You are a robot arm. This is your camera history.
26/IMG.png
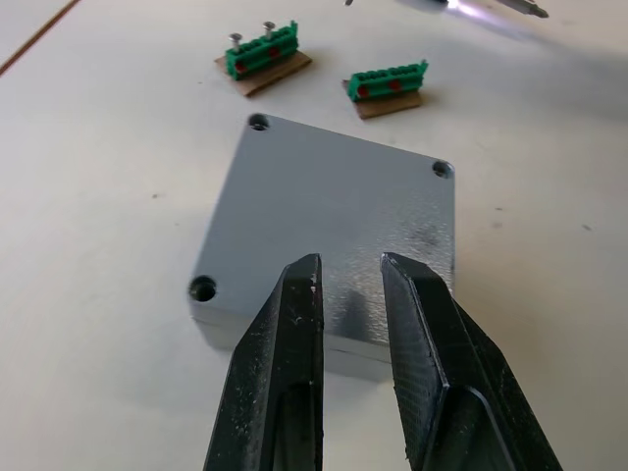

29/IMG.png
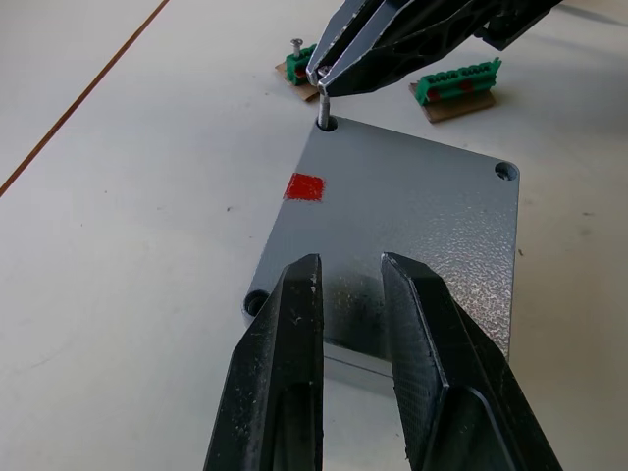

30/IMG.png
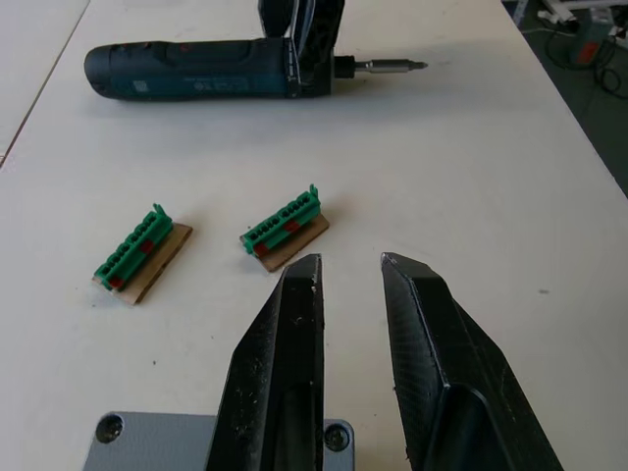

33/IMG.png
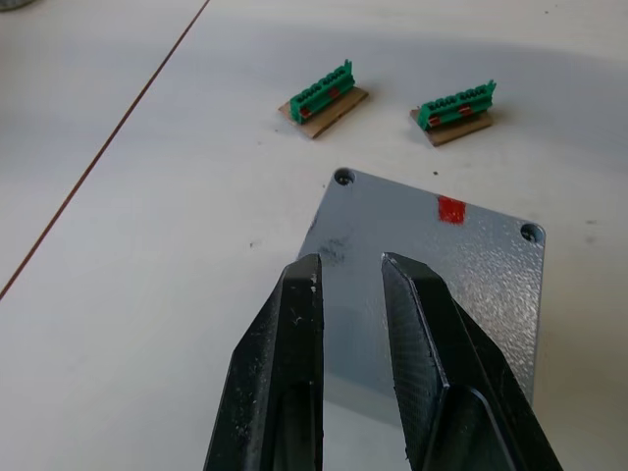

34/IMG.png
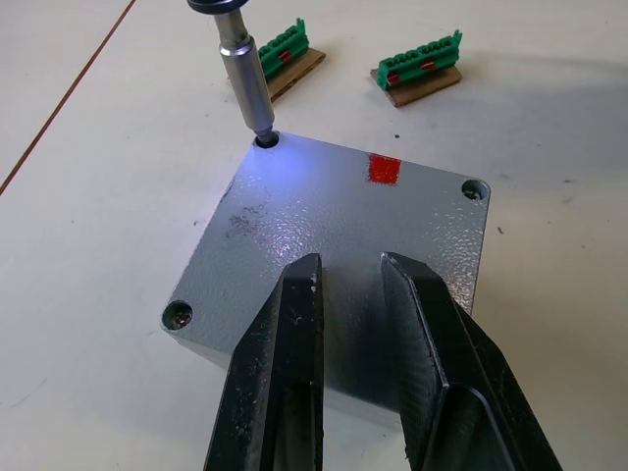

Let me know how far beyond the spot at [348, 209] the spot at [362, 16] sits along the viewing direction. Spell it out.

Thirteen centimetres.

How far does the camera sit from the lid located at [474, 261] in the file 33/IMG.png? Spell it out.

Thirteen centimetres.

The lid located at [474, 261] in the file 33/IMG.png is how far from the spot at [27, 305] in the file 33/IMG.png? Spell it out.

Nineteen centimetres.

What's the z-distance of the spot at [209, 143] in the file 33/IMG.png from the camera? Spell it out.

Twenty-two centimetres.

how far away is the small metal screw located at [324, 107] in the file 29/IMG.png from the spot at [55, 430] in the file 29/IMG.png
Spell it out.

Fifteen centimetres.

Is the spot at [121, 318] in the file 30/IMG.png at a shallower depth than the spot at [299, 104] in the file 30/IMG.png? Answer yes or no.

Yes.

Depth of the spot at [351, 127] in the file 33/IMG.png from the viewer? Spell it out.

Twenty-three centimetres.

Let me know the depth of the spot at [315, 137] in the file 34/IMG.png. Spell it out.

Twenty centimetres.

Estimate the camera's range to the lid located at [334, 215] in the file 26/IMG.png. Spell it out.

Thirteen centimetres.

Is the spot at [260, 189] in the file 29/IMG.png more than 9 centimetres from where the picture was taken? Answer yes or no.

Yes.

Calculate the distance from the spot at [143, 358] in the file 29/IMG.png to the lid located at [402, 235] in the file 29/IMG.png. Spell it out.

Eleven centimetres.

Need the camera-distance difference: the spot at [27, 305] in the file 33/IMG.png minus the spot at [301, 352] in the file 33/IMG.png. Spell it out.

Eleven centimetres.

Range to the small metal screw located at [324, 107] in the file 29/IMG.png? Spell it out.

Thirteen centimetres.

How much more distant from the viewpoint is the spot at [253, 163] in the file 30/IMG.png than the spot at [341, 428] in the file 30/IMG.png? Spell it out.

Fourteen centimetres.

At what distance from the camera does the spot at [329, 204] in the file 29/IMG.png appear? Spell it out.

Twelve centimetres.

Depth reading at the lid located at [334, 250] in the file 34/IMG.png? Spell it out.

Eleven centimetres.

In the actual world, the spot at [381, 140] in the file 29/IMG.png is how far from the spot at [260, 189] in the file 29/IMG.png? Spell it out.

Seven centimetres.

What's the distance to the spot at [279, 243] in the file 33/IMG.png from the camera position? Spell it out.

Nineteen centimetres.

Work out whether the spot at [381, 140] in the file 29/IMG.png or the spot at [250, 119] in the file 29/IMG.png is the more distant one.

The spot at [250, 119] in the file 29/IMG.png.

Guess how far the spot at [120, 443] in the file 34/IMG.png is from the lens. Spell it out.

Thirteen centimetres.

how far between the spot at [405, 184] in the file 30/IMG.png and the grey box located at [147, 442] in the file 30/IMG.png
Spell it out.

Eighteen centimetres.

